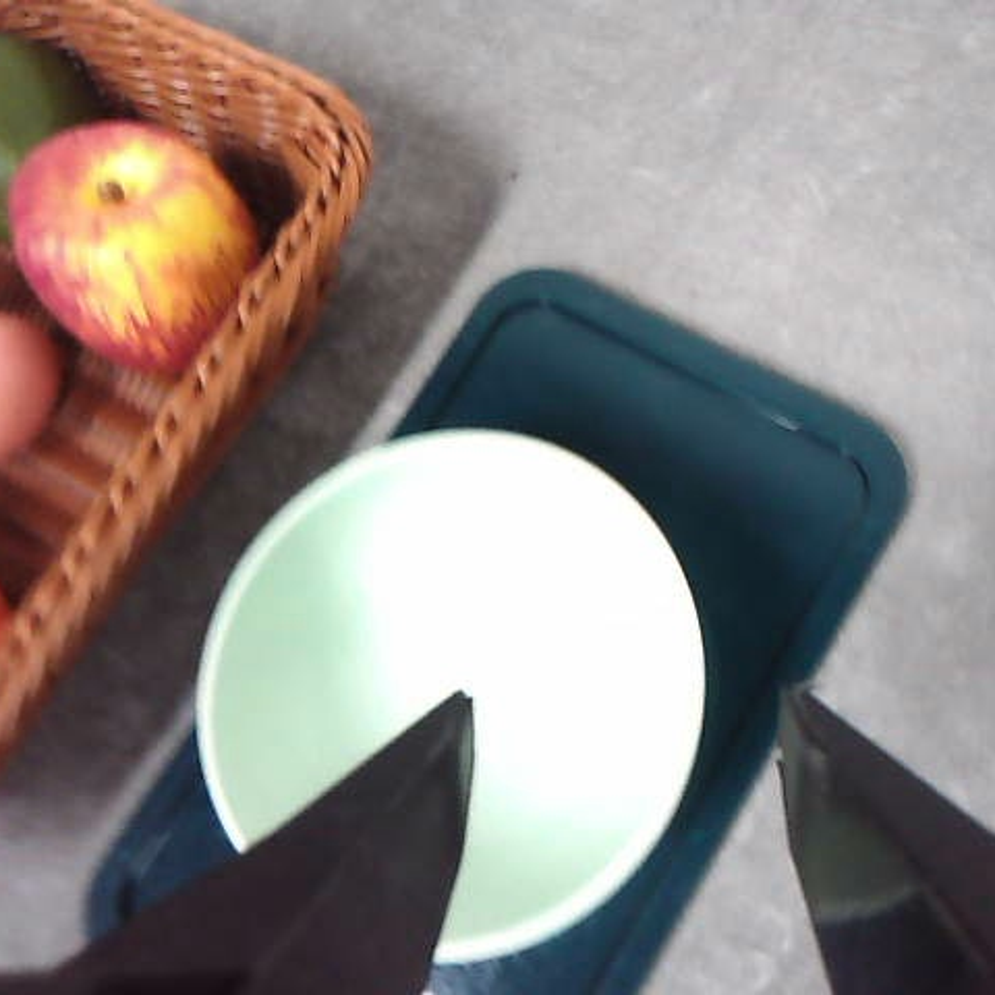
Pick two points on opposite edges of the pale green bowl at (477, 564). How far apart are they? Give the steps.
True size ≈ 13.3 cm
Opposite edges: (241, 559), (677, 802)
Size in pixels = √((677 - 241)² + (802 - 559)²) = 499 px
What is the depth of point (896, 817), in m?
0.090
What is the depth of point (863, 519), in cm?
29.1
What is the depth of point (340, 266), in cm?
34.5
